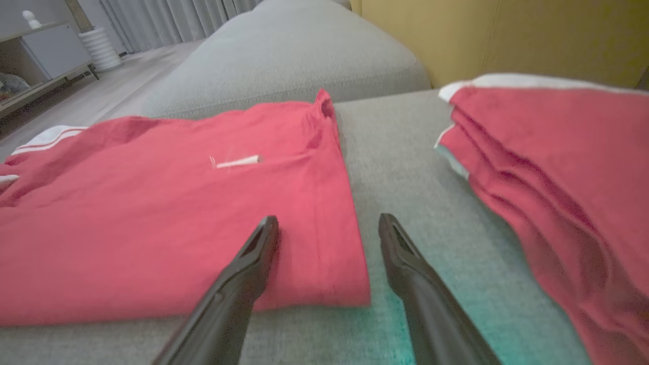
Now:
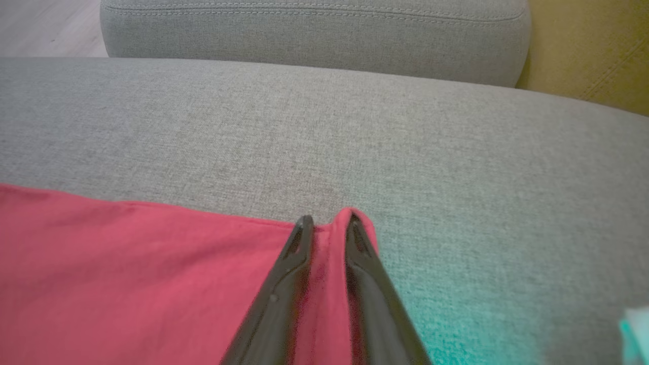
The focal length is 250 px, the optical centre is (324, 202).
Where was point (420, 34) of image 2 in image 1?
[354, 90]
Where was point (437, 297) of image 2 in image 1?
[378, 150]
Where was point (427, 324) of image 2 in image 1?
[375, 157]
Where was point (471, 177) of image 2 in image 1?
[388, 115]
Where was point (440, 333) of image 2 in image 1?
[383, 158]
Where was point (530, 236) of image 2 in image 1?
[423, 124]
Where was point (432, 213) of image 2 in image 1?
[369, 128]
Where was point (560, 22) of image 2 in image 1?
[440, 62]
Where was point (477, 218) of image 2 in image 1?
[394, 125]
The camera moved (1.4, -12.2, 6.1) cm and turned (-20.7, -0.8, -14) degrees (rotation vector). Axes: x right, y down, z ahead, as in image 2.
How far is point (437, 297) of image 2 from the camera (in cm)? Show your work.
In image 1: (378, 150)
Lens distortion: small
Without the rotation = (378, 150) rotated by (20.7, 0.8, 14) degrees = (415, 62)
Disparity in y = 62 - 297 = -235 px
Pixels from centre = 62 - 202 = -140 px
Depth = (focal length × move down - pixels from centre × move ahead) / disparity = (250 × (-12.2) - (-140) × 6.1) / (-235) = (-3050 - (-854)) / (-235) = -2196 / (-235) = 9.3 cm
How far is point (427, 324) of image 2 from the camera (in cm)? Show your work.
In image 1: (375, 157)
Lens distortion: small
Without the rotation = (375, 157) rotated by (20.7, 0.8, 14) degrees = (409, 70)
Disparity in y = 70 - 324 = -254 px
Pixels from centre = 70 - 202 = -132 px
Depth = (focal length × move down - pixels from centre × move ahead) / disparity = (250 × (-12.2) - (-132) × 6.1) / (-254) = (-3050 - (-805.2)) / (-254) = -2244.8 / (-254) = 8.8 cm
